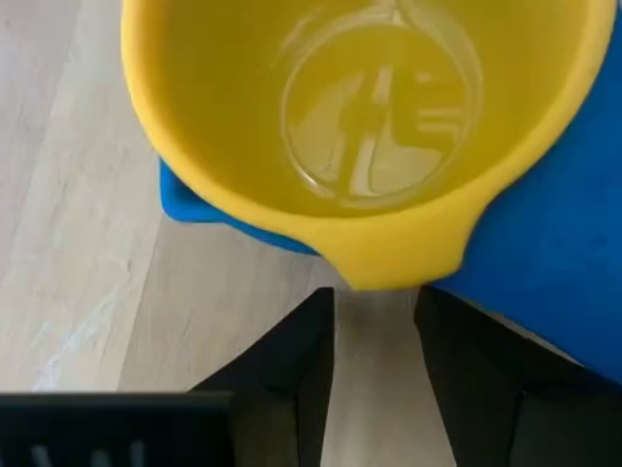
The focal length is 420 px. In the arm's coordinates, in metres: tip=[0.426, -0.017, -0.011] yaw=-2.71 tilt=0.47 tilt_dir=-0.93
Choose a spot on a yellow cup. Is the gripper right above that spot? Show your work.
Yellow cup: pixel (347, 116)
Spot straight below the gripper: (380, 310)
Offset right in the image ≈ -0.006 m
Offset up in the image ≈ 0.046 m
Image right, in the arm's axes = (cos(yaw), sin(yaw)) = (cos(-2.71), sin(-2.71)) = (-0.908, -0.418)
Image up, in the arm's axes = (-sin(yaw), cos(yaw)) = (0.418, -0.908)
Move = offset right * image right + offset up * image up = -0.006 * (-0.908, -0.418) + 0.046 * (0.418, -0.908) = (0.025, -0.039) m
Goal = tip + move = (0.426, -0.017) + (0.025, -0.039) = (0.451, -0.056) m
Length of the move = sqrt(0.025^2 + (-0.039)^2) = 0.046 m
Lined up (within 0.02 m)? 0.046 >= 0.02, so no
